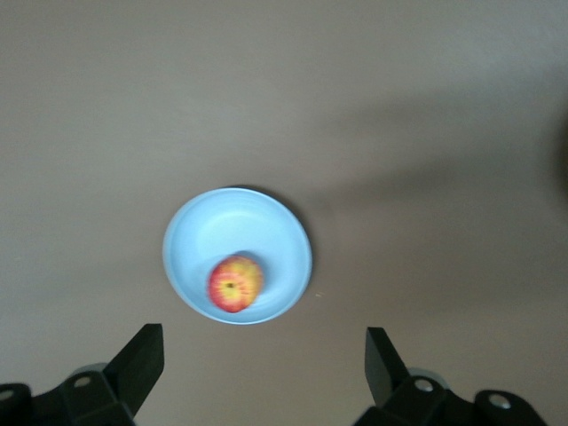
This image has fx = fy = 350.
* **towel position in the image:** no towel in view
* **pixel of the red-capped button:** red-capped button not found
* **pixel of the apple:** [235, 282]
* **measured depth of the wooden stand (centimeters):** not in view
* **plate position in the image:** [223, 226]
